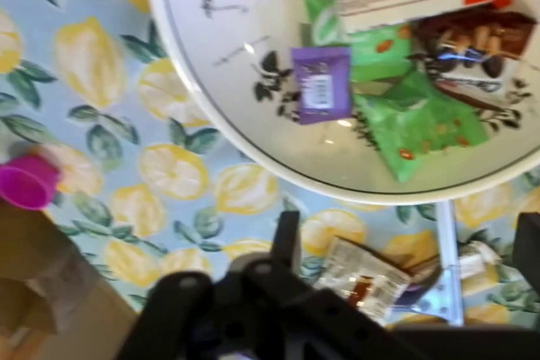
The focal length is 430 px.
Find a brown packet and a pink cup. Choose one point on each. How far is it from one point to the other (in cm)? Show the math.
Brown packet: at (473, 38), depth ≈ 31.6 cm
Pink cup: at (25, 177), depth ≈ 45.1 cm
Offset in the image plane ≈ 43.6 cm
Depth offset = 45.1 - 31.6 = 13.5 cm
Total distance = √(offset in the image plane² + depth offset²) = √(43.6² + 13.5²) = 45.6 cm
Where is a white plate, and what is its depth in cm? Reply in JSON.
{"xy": [220, 43], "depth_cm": 33.2}
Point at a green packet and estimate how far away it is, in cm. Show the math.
Location: (379, 46)
Edges: (310, 25), (412, 64)
Span in pixels = √((412 - 310)² + (64 - 25)²) = 109 px
Physical span ≈ 9.0 cm
Distance = focal length × physical span / span in pixels = 430 × 9.0 / 109 = 35.5 cm
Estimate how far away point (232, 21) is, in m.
0.33
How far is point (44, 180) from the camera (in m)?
0.45
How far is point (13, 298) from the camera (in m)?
0.70
